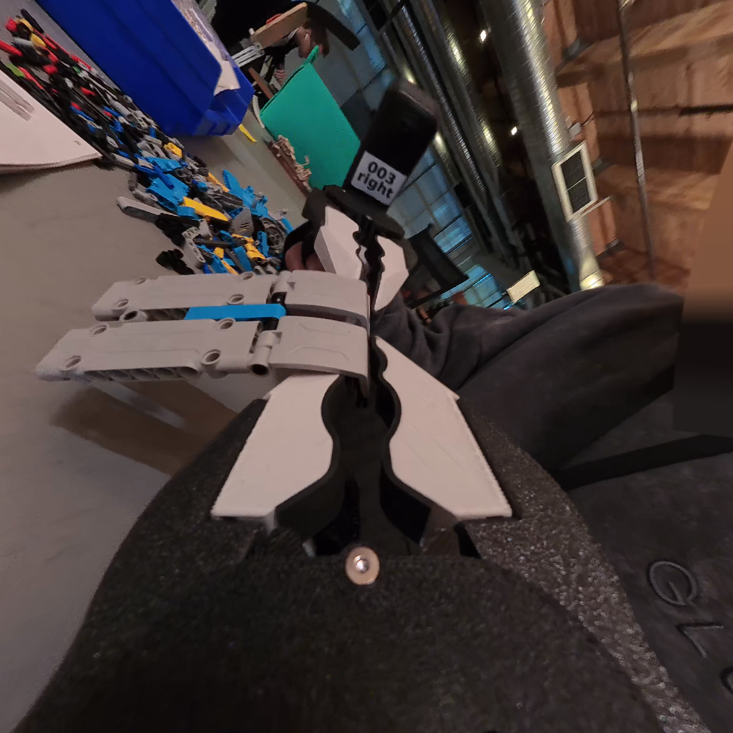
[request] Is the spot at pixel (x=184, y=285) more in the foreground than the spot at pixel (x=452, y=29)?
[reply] Yes.
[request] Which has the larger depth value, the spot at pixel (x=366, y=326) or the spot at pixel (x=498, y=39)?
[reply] The spot at pixel (x=498, y=39).
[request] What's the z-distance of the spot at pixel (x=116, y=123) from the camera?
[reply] 0.27 m.
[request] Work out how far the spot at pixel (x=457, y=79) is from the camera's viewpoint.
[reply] 4.14 m.
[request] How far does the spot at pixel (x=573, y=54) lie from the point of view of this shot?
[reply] 3.16 m.
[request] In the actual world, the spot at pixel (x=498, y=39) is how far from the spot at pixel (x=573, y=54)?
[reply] 0.91 m.
